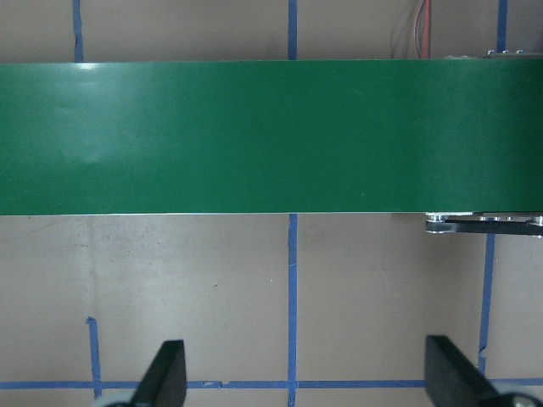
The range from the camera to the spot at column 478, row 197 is 394 mm.
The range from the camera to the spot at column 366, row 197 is 392 mm.
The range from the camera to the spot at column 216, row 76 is 377 mm.
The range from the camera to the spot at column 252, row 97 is 380 mm.
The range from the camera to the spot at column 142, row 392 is 111 mm.
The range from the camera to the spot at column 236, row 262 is 477 mm.
